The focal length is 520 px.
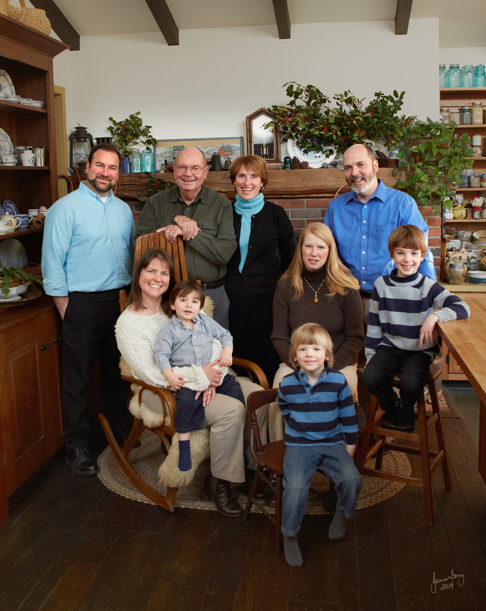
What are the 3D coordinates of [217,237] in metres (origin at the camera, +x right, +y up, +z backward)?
(-0.13, 0.36, -2.72)

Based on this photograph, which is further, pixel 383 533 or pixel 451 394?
pixel 451 394

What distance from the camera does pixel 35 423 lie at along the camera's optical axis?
261 centimetres

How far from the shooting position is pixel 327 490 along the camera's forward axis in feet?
8.34

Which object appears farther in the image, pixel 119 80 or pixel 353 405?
pixel 119 80

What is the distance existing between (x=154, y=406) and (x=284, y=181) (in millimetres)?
2066

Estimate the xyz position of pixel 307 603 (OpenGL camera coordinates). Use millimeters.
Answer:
(225, -1040, -1804)

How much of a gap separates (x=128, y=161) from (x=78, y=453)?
2365mm

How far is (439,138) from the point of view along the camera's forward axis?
11.4 ft

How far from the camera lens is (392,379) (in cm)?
219

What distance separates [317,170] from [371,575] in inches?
106

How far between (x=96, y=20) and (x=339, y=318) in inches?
133

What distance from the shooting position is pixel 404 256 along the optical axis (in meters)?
2.15

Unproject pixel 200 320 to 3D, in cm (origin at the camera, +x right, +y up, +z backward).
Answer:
(-20, -7, -240)

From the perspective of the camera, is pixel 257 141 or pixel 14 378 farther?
pixel 257 141

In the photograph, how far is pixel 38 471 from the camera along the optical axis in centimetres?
264

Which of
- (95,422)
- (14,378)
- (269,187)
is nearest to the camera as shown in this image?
(14,378)

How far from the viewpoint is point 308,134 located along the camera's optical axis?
388 centimetres

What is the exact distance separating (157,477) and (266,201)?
1.61 metres

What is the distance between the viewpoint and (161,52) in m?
4.29

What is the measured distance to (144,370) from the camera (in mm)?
2291

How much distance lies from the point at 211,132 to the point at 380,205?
2082 millimetres

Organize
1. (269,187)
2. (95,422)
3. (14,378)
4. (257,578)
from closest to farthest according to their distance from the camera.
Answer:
(257,578), (14,378), (95,422), (269,187)
